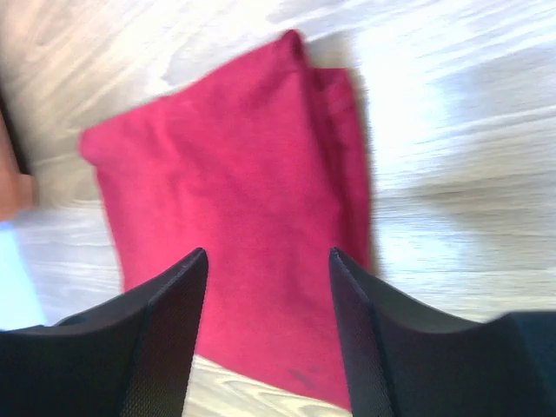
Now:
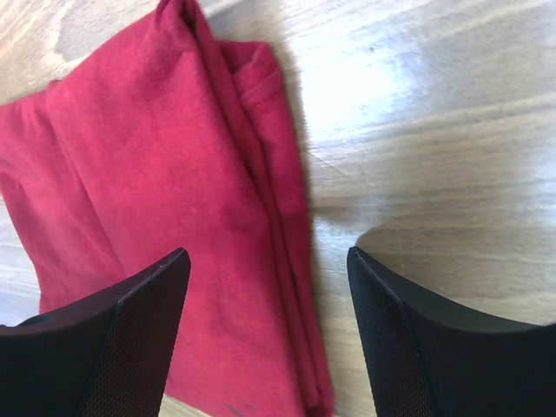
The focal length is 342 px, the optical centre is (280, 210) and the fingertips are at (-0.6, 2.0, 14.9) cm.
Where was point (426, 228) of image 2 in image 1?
[474, 212]
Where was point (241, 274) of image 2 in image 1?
[315, 251]
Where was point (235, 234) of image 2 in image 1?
[309, 218]
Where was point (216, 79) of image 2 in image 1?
[311, 94]
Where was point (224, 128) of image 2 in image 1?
[313, 132]
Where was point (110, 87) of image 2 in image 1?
[227, 98]
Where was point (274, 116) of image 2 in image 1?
[348, 124]
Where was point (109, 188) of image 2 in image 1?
[205, 184]
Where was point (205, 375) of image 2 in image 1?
[273, 344]
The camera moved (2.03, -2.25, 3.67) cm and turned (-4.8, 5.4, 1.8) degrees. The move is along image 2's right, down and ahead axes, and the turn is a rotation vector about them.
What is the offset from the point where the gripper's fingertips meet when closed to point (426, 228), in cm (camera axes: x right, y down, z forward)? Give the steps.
In image 1: (474, 212)
Lens distortion: small
Without the rotation = (474, 212) rotated by (4.8, -5.4, -1.8) degrees = (434, 179)
Shift in y = 179 − 228 = -49 px
Pixels from centre = 179 − 210 = -31 px
Depth = (focal length × move down − pixels from centre × move ahead) ÷ shift = (342 × (-2.25) − (-31) × 3.67) ÷ (-49) = (-769.5 − (-113.77)) ÷ (-49) = -655.73 ÷ (-49) = 13.4 cm
Right of the camera = (x − centre x) × depth ÷ focal length = (426 − 280) × 13.4 ÷ 342 = 5.7 cm
Down from the camera = (y − centre y) × depth ÷ focal length = (228 − 210) × 13.4 ÷ 342 = 0.7 cm
From the fingertips = (right, down, depth) − fingertips = (5.7, 0.7, 13.4) − (-0.6, 2.0, 14.9) = (6.3, -1.3, -1.5) cm
Between the fingers? no
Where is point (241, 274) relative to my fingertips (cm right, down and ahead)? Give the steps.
In image 1: (315, 251)
Lens distortion: small
Without the rotation = (315, 251) rotated by (4.8, -5.4, -1.8) degrees = (283, 221)
Shift in y = 221 − 274 = -53 px
Pixels from centre = 221 − 210 = 11 px
Depth = (focal length × move down − pixels from centre × move ahead) ÷ shift = (342 × (-2.25) − 11 × 3.67) ÷ (-53) = (-769.5 − 40.37) ÷ (-53) = -809.87 ÷ (-53) = 15.3 cm
Right of the camera = (x − centre x) × depth ÷ focal length = (241 − 280) × 15.3 ÷ 342 = -1.7 cm
Down from the camera = (y − centre y) × depth ÷ focal length = (274 − 210) × 15.3 ÷ 342 = 2.9 cm
From the fingertips = (right, down, depth) − fingertips = (-1.7, 2.9, 15.3) − (-0.6, 2.0, 14.9) = (-1.1, 0.9, 0.4) cm
Between the fingers? yes
